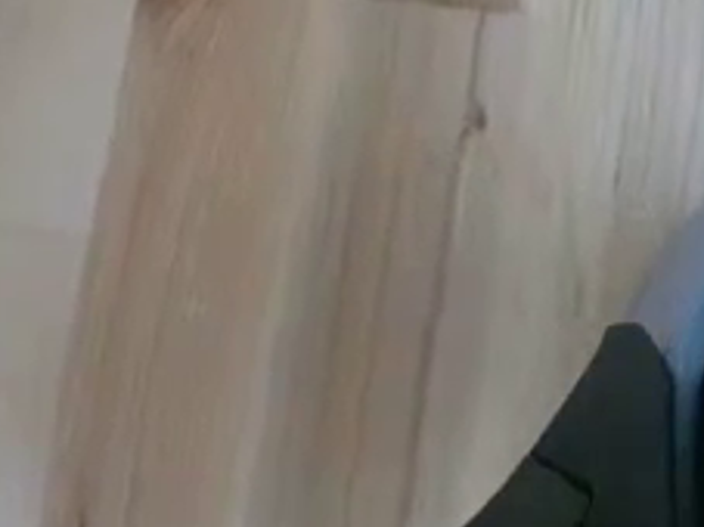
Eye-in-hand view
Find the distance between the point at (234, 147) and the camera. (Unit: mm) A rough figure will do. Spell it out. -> Two hundred twenty-three millimetres
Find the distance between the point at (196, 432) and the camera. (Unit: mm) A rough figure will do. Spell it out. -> Two hundred twenty-three millimetres
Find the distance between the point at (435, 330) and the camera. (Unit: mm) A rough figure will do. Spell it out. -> Two hundred ten millimetres
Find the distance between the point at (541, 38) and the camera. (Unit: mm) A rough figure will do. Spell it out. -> Two hundred six millimetres
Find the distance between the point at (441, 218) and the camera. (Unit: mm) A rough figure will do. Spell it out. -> Two hundred ten millimetres
